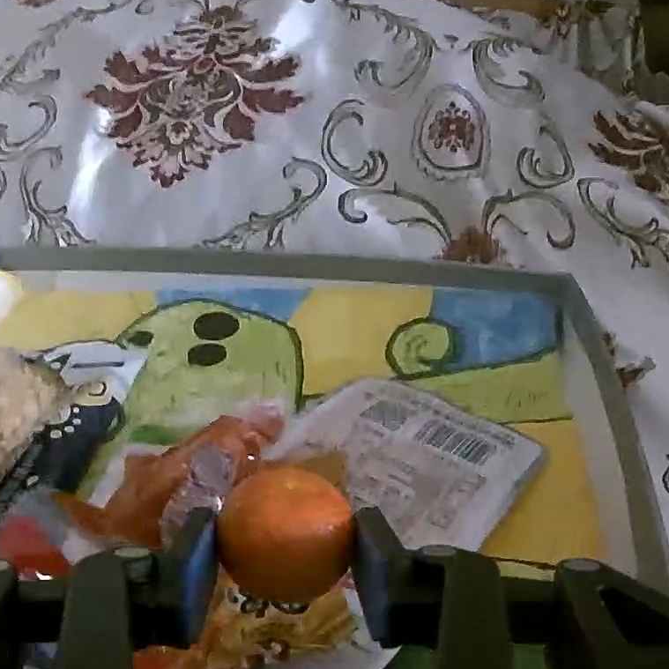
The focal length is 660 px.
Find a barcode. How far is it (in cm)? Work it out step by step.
Pixel: (443, 437)
Opposite edges: (422, 428), (490, 455)
Apparent span = sqrt((490 - 422)**2 + (455 - 428)**2) = 73 px
Actual span ~ 3.0 cm
Distance from the camera = focal length * actual span / apparent span = 660 * 3.0 / 73 = 27.1 cm
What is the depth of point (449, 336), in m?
0.32
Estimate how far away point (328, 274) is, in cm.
35.5
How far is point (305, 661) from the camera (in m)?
0.17
